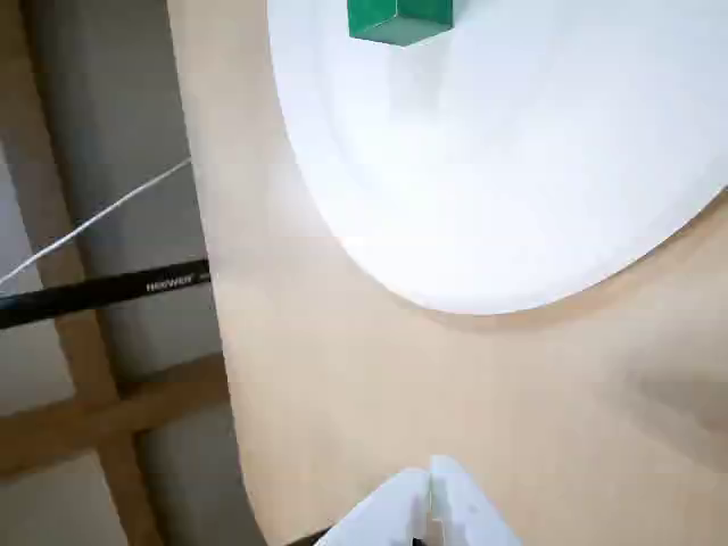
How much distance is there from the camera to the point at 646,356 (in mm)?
101

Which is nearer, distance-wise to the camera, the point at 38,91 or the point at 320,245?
the point at 320,245

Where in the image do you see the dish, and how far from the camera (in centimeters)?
(523, 159), 10.4 centimeters

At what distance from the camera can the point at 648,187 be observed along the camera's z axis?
8.4 centimetres

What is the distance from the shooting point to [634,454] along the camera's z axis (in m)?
0.11

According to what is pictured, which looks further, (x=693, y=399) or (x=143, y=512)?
(x=143, y=512)

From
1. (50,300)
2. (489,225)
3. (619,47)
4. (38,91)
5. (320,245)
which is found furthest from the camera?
(38,91)

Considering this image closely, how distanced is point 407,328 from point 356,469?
0.11m

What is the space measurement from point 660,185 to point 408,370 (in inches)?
4.34

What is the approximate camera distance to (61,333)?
0.67 meters

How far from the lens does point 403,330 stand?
168 mm

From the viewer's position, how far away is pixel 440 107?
119 mm

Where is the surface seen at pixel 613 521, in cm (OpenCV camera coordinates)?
(8.6, 6.8, 12.0)

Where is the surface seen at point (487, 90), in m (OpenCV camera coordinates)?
(0.042, -0.056, 0.107)

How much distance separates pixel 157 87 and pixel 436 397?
736 millimetres

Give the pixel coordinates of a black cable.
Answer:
[104,296]

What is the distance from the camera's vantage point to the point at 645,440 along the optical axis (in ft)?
0.35

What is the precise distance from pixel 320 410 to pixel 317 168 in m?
0.15

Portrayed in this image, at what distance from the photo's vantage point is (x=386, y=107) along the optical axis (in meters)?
0.14
